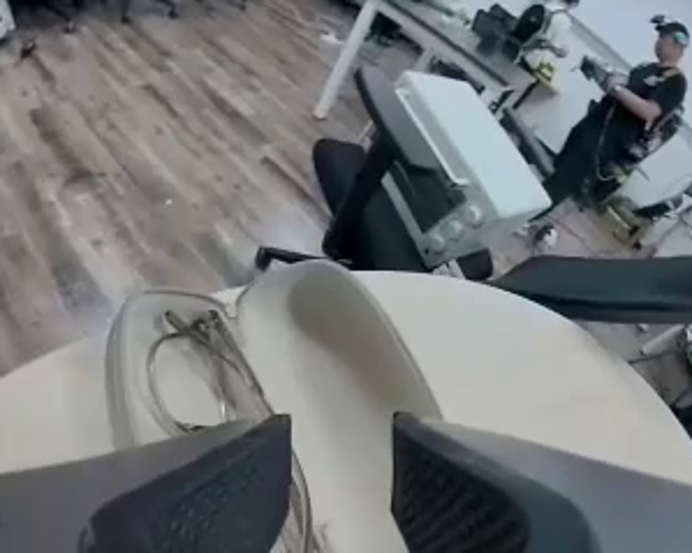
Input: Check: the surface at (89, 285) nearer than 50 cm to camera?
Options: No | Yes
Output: No
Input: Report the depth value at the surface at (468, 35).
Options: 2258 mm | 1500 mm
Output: 1500 mm
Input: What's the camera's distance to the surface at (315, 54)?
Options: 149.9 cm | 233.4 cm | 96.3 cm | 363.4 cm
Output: 233.4 cm
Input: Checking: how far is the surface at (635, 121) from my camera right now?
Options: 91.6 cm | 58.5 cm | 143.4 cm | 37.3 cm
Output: 143.4 cm
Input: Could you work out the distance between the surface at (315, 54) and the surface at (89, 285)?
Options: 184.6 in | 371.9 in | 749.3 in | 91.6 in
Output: 91.6 in
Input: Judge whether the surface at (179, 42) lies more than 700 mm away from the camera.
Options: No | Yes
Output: Yes
